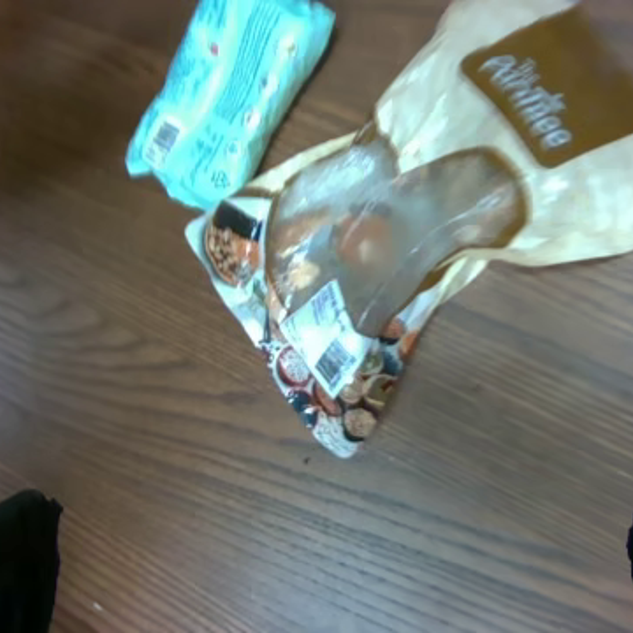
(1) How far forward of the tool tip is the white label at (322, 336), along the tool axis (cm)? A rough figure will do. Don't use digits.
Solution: seventeen centimetres
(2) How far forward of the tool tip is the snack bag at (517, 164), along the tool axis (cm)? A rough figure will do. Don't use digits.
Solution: sixteen centimetres
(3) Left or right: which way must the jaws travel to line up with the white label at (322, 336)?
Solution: left
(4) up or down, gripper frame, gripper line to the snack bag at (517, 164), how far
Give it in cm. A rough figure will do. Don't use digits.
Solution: three centimetres up
